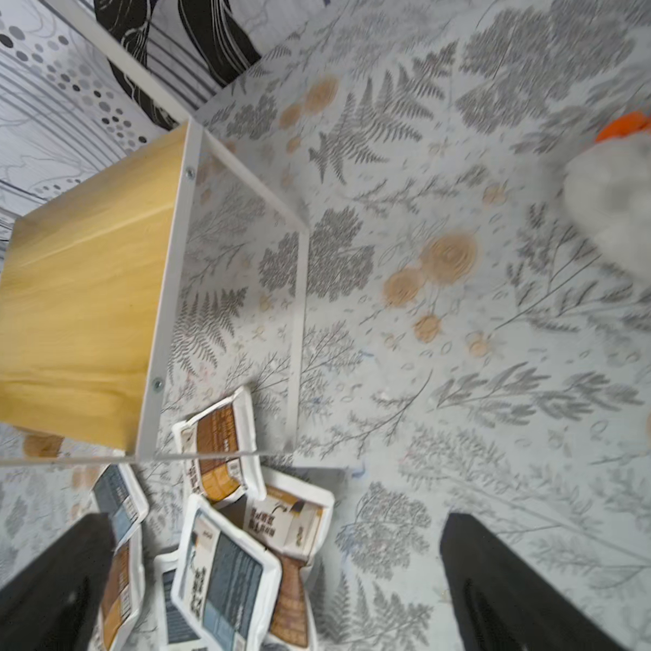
Q1. For alignment with the blue-grey pouch at (229, 569), what lateral step should the arm take?
A) left: 4.1 centimeters
B) right: 4.1 centimeters
A1. A

Q2. Does the robot need to move its hand up or down, as its camera sees things, to point at the blue-grey pouch at (229, 569)?
A) up
B) down
A2. B

Q3. gripper has to go left to reach the brown pouch at (217, 445)?
A) No
B) Yes
A3. B

Q4. Tell me the along-axis distance from the gripper's tips to the brown pouch at (217, 445).
A) 19.6 centimeters
B) 9.0 centimeters
A4. A

